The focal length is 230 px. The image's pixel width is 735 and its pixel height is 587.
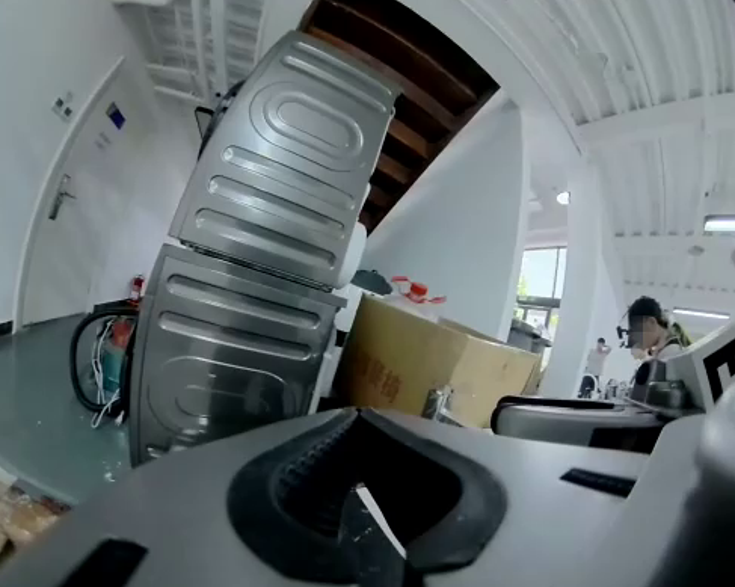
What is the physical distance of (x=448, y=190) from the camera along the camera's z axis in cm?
156.0

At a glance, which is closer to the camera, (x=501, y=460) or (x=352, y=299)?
(x=501, y=460)

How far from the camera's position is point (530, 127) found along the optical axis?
1194 mm

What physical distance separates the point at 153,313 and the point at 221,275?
7.90 inches

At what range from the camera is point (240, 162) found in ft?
1.629

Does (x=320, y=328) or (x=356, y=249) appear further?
(x=356, y=249)

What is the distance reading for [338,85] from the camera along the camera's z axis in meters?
0.597

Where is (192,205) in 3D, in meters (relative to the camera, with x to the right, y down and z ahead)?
(-0.430, -0.218, 0.454)

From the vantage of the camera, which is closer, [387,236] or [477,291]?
[477,291]

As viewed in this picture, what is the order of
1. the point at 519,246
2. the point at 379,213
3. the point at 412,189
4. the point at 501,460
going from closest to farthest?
1. the point at 501,460
2. the point at 519,246
3. the point at 412,189
4. the point at 379,213

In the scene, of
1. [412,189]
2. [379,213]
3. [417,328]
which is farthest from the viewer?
[379,213]

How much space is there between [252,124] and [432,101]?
4.716 feet

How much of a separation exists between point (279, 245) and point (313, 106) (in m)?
0.451

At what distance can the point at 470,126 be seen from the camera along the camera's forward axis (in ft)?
4.717

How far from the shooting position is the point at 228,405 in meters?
0.524

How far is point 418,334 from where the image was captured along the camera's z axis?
2.102ft

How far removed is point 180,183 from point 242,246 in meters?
2.980

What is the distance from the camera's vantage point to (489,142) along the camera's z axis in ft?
4.301

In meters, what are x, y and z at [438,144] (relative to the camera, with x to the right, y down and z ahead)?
(0.555, -1.151, 1.542)

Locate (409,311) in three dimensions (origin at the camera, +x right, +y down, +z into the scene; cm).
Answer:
(14.2, 6.1, 75.9)

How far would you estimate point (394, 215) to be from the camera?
209.6 cm

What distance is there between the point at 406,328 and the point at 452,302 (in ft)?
2.340

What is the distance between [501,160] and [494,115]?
0.502m
